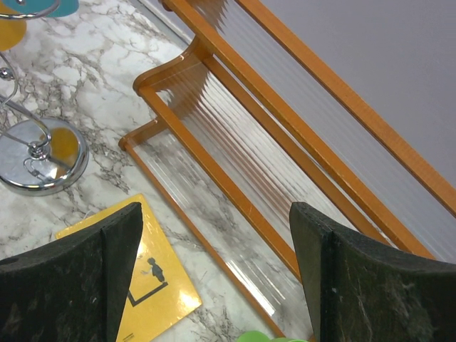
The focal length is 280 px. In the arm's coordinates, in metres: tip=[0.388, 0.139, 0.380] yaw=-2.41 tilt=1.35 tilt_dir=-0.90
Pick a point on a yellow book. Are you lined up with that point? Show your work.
Yellow book: at (164, 296)
Where the gripper would land if it went straight down: (170, 277)
Offset right in the picture ≈ -0.008 m
Offset up in the picture ≈ -0.027 m
Picture right, in the arm's axes = (cos(yaw), sin(yaw)) = (cos(-2.41), sin(-2.41)) = (-0.744, -0.668)
Picture up, in the arm's axes = (-sin(yaw), cos(yaw)) = (0.668, -0.744)
Move = offset right × picture right + offset up × picture up = -0.008 × (-0.744, -0.668) + (-0.027) × (0.668, -0.744) = (-0.012, 0.025) m
Goal = tip + move = (0.388, 0.139) + (-0.012, 0.025) = (0.376, 0.164) m
Length of the move = √((-0.012)² + 0.025²) = 0.028 m
Lined up (within 0.02 m)? 0.028 ≥ 0.02, so no
